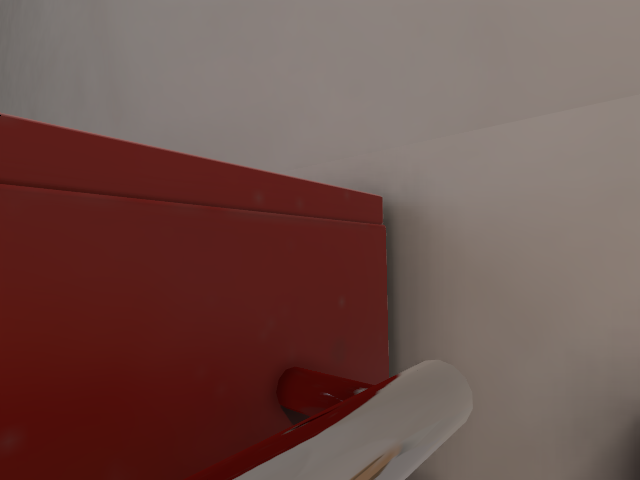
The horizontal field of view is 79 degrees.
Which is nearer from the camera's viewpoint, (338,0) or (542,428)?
(542,428)

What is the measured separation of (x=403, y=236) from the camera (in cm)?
22.3

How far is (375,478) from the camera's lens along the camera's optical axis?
0.088 meters

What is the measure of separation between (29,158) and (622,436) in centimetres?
22.6

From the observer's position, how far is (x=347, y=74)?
25.3 cm

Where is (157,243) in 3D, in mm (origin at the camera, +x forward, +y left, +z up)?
(115, 48, -1)

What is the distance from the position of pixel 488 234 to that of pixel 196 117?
0.289 meters

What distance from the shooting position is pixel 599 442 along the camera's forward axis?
0.532ft

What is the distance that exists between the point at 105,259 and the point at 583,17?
213mm

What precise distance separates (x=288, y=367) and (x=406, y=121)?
152mm

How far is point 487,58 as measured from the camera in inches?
7.72

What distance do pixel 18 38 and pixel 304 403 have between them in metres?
1.033

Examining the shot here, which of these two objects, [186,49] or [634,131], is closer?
[634,131]

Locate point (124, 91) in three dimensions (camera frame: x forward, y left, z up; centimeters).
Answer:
(47.0, 23.8, 18.1)

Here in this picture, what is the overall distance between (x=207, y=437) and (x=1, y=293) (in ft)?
0.242

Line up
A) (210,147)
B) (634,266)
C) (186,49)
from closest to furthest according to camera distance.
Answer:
(634,266)
(210,147)
(186,49)

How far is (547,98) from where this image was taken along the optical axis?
0.585 feet

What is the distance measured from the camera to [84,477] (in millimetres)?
98

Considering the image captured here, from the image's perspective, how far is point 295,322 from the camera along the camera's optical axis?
0.159m

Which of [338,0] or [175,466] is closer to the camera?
[175,466]

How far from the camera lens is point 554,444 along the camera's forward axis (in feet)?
0.566

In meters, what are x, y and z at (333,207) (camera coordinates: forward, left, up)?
(0.182, -0.006, 0.015)

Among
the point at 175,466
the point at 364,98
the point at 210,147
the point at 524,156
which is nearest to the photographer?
the point at 175,466
